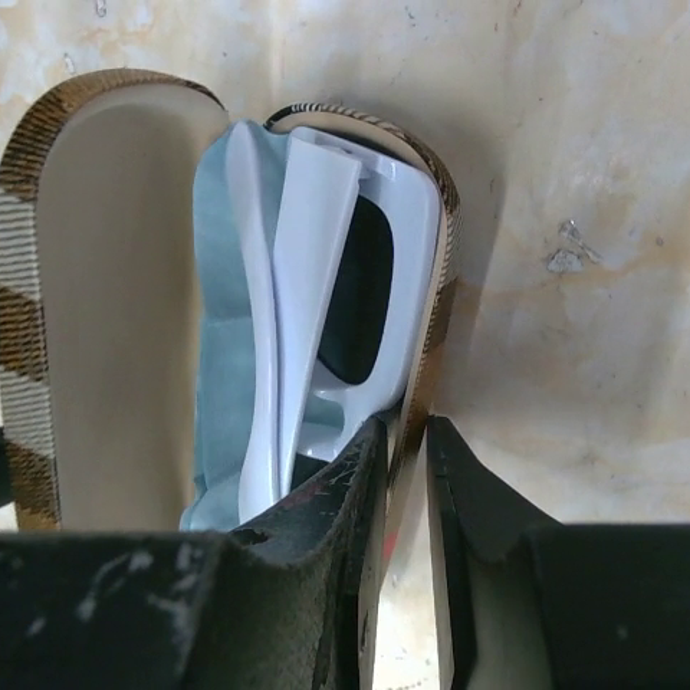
- Is the light-blue cloth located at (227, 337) positioned less than 2.7 cm from the arm's fingertips?
- No.
